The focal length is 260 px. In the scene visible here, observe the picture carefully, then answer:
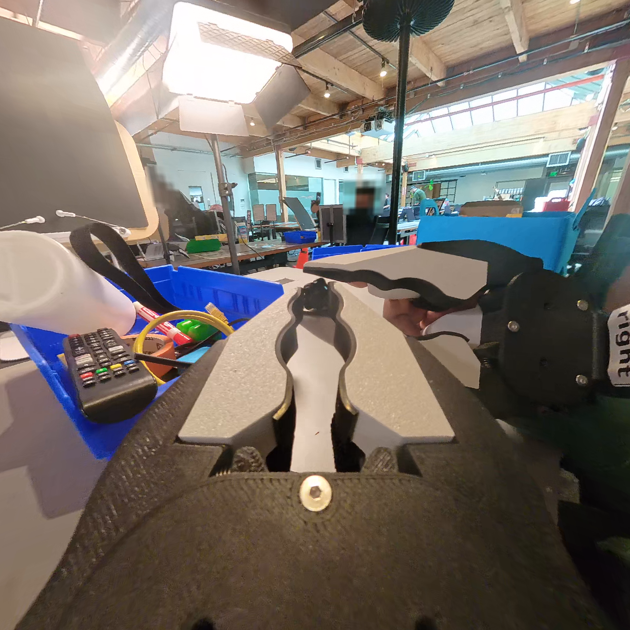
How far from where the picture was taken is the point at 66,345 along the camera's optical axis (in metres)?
0.256

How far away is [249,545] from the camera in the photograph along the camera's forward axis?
4.4 centimetres

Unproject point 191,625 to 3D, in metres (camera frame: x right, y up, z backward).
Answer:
(-0.017, -0.043, -0.037)

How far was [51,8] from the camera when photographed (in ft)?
8.870

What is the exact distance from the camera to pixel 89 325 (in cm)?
27.2

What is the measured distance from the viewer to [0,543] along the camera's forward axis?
0.527 ft

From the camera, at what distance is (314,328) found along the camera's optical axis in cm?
14.4

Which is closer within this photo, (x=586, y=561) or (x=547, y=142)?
(x=586, y=561)

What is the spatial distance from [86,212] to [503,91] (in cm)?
623.5

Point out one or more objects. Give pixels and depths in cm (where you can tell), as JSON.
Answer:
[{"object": "white cup", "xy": [58, 286], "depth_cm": 20.6}, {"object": "black strap", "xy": [112, 252]}, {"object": "white table", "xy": [20, 460], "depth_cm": 21.7}, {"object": "red marker", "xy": [172, 332]}, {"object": "bright lamp", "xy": [225, 51]}, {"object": "black remote", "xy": [105, 371], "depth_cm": 20.4}]

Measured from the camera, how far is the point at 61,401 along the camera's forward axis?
0.166 metres

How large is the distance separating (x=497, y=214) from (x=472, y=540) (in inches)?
43.48

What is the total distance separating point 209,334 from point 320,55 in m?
5.429

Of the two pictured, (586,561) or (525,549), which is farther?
(586,561)

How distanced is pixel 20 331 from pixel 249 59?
2.051ft

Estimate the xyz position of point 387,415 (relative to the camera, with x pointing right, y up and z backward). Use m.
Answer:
(0.019, -0.026, -0.069)

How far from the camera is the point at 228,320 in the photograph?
1.277 feet

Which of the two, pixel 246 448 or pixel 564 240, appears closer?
pixel 246 448
